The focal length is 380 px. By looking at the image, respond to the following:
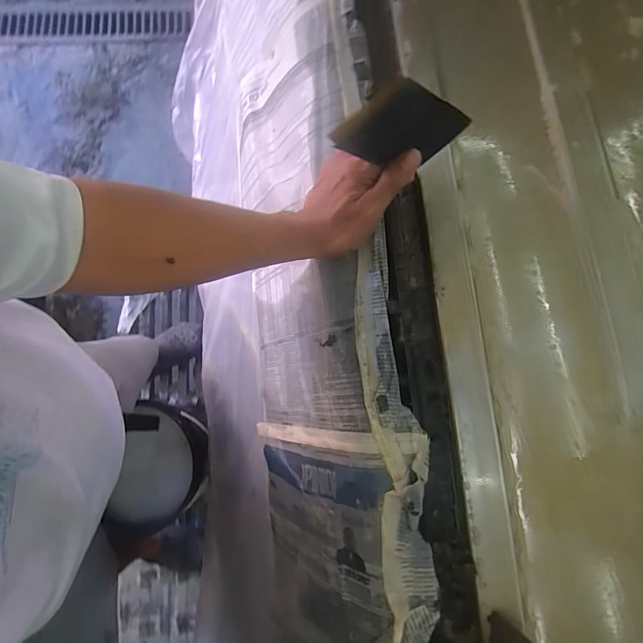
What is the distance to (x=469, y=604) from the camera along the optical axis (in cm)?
34.1

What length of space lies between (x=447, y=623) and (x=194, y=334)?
1.044 metres

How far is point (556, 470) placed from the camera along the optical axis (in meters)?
0.344

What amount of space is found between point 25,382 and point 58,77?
8.508ft

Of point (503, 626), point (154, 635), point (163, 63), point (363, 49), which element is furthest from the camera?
point (163, 63)

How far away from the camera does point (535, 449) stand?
1.145ft

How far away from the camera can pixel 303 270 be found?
432 millimetres

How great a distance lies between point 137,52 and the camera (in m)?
2.117

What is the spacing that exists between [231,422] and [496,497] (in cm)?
55.1

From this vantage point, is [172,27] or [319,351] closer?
[319,351]

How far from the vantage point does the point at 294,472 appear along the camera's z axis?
44.7 centimetres

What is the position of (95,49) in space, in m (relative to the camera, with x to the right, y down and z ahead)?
(-1.254, -1.507, 2.107)

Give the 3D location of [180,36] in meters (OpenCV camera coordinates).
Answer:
(-0.769, -1.550, 2.065)

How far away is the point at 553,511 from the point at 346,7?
56.2cm

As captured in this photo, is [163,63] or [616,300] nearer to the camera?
[616,300]

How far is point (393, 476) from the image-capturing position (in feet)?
1.132

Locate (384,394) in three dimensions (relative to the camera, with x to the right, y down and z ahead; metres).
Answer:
(0.058, 0.068, 0.355)

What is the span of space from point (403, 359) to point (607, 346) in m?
0.192

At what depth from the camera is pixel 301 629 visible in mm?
426

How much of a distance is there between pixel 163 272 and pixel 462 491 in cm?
33.1

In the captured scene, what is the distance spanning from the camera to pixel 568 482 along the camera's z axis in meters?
0.341

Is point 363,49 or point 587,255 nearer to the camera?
point 587,255

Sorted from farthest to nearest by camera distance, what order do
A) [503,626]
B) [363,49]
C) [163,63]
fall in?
1. [163,63]
2. [363,49]
3. [503,626]
